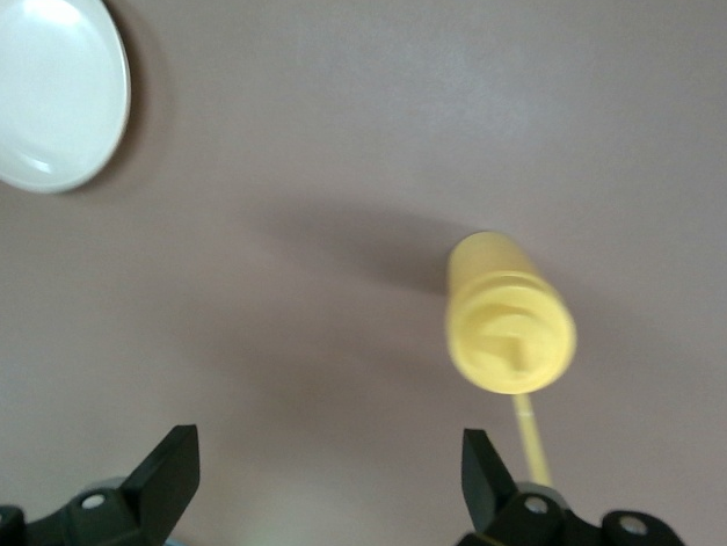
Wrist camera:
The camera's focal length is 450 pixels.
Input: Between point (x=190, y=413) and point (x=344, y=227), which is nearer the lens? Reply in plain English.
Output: Looks like point (x=344, y=227).
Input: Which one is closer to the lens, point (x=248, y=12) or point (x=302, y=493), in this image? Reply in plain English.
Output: Going with point (x=248, y=12).
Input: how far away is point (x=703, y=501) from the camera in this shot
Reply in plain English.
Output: Somewhere near 405mm.
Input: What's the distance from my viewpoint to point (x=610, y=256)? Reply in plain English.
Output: Looks like 368mm.
